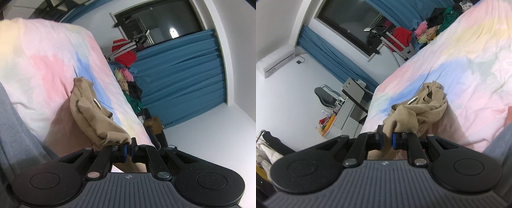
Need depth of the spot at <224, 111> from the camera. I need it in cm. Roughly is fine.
191 cm
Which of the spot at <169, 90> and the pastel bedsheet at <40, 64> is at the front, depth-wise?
The pastel bedsheet at <40, 64>
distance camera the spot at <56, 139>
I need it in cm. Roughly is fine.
24 cm
